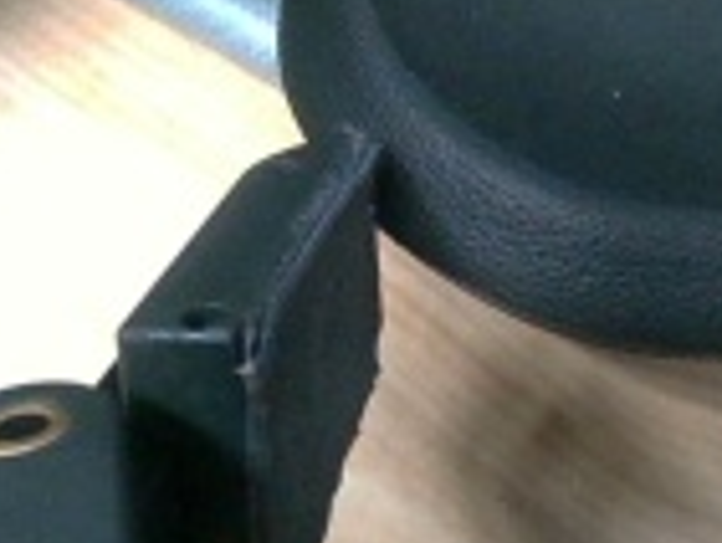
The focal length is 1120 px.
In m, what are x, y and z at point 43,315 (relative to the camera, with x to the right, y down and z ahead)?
(-0.037, 0.005, 0.142)

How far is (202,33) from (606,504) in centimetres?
8.3

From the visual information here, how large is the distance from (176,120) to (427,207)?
0.068 m

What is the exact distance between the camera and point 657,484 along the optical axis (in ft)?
0.398

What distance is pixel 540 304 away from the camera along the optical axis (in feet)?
0.294

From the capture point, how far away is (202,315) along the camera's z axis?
0.233 ft

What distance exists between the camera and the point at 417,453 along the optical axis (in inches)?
5.01

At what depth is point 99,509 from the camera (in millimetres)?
61

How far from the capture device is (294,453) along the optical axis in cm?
7.6

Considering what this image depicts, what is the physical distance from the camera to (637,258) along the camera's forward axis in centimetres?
8.5

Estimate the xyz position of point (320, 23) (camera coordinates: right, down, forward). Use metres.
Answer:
(-0.003, -0.023, 0.103)

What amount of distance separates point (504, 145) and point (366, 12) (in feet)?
0.064

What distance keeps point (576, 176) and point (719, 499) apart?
5.0cm

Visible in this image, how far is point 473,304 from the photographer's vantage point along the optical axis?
0.441ft

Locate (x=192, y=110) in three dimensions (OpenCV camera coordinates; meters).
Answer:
(-0.022, -0.022, 0.153)

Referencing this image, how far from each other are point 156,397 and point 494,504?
0.062m

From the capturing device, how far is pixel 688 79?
0.095 m
